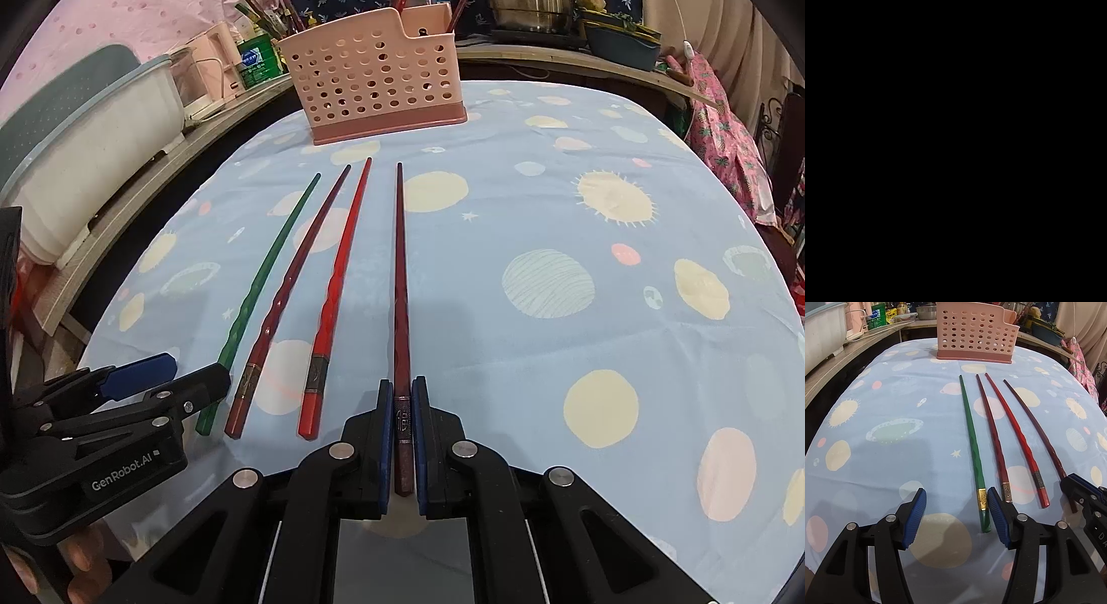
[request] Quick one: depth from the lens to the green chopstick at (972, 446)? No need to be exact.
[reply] 0.15 m
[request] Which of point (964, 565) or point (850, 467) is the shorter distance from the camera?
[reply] Point (964, 565)
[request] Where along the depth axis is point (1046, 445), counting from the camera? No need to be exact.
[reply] 0.16 m
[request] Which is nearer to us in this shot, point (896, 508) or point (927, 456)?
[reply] Point (896, 508)
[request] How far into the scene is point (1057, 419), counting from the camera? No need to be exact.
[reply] 0.19 m
